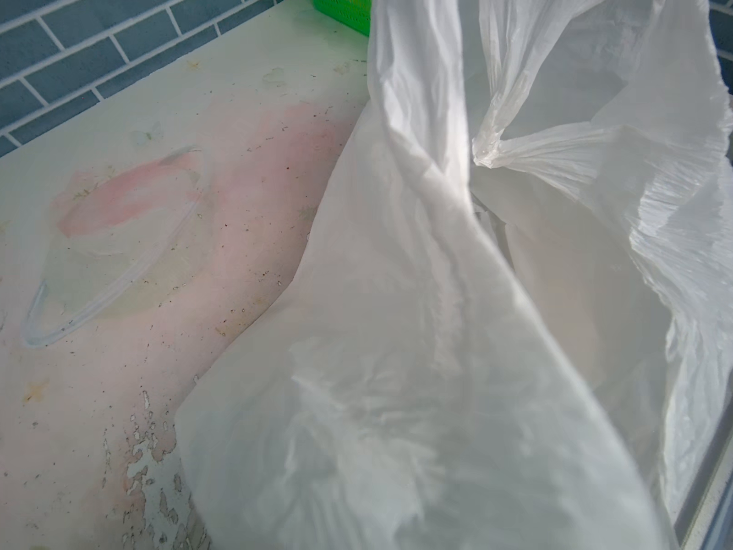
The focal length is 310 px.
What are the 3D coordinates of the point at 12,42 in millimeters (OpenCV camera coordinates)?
(-434, -267, 416)

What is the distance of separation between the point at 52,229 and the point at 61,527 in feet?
0.96

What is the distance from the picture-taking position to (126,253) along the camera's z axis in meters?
0.35

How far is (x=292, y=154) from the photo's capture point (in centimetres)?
41.1

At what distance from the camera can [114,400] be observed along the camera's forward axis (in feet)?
0.91

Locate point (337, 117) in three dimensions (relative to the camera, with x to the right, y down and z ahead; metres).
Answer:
(-0.039, -0.199, 0.440)

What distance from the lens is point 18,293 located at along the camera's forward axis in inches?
13.07

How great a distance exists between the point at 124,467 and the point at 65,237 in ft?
0.85

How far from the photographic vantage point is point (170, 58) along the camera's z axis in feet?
1.79

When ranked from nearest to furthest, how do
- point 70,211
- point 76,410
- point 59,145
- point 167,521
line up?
point 167,521
point 76,410
point 70,211
point 59,145

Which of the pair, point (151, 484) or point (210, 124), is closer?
point (151, 484)

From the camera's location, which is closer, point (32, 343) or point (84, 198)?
point (32, 343)

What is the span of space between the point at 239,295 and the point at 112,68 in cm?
43.6

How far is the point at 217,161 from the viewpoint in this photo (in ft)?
1.34

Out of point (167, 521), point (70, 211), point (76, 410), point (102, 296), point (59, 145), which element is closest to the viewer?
point (167, 521)

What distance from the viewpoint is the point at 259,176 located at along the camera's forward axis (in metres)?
0.40

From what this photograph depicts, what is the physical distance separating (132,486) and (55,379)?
129 mm

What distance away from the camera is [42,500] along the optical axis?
24.3cm

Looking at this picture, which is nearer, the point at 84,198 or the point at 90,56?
the point at 84,198

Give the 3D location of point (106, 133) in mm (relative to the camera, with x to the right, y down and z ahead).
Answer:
(-347, -176, 440)

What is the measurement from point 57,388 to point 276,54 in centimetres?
49.4

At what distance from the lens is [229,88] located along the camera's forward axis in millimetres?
476

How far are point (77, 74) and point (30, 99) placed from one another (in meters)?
0.07
